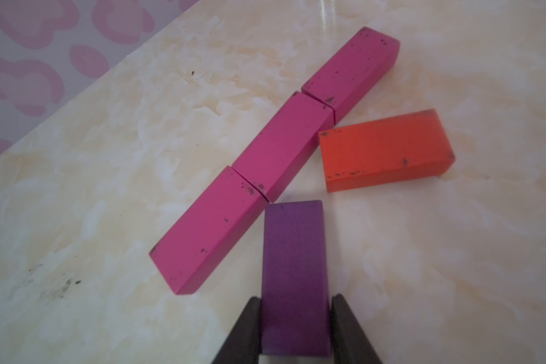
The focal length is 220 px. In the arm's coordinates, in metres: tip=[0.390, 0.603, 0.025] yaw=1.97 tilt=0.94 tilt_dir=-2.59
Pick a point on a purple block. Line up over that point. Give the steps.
Purple block: at (293, 260)
Spot straight below the gripper: (294, 308)
Gap right in the picture ~ 0.001 m
Gap up in the picture ~ 0.018 m
Picture right, in the arm's axes = (cos(yaw), sin(yaw)) = (cos(1.97), sin(1.97)) = (-0.389, 0.921)
Picture up, in the arm's axes = (-sin(yaw), cos(yaw)) = (-0.921, -0.389)
Move = gap right * picture right + gap up * picture up = 0.001 * (-0.389, 0.921) + 0.018 * (-0.921, -0.389) = (-0.017, -0.006) m
New position = tip + move = (0.390, 0.603) + (-0.017, -0.006) = (0.373, 0.597) m
Length of the move = sqrt((-0.017)**2 + (-0.006)**2) = 0.018 m
Lined up before moving (within 0.02 m)? 0.018 < 0.02, so yes
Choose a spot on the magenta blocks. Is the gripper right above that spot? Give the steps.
Magenta blocks: at (274, 153)
Spot straight below the gripper: (294, 308)
Gap right in the picture ~ -0.011 m
Gap up in the picture ~ 0.072 m
Picture right, in the arm's axes = (cos(yaw), sin(yaw)) = (cos(1.97), sin(1.97)) = (-0.389, 0.921)
Picture up, in the arm's axes = (-sin(yaw), cos(yaw)) = (-0.921, -0.389)
Move = gap right * picture right + gap up * picture up = -0.011 * (-0.389, 0.921) + 0.072 * (-0.921, -0.389) = (-0.062, -0.038) m
New position = tip + move = (0.390, 0.603) + (-0.062, -0.038) = (0.328, 0.565) m
Length of the move = sqrt((-0.062)**2 + (-0.038)**2) = 0.073 m
Lined up (within 0.02 m)? 0.073 >= 0.02, so no
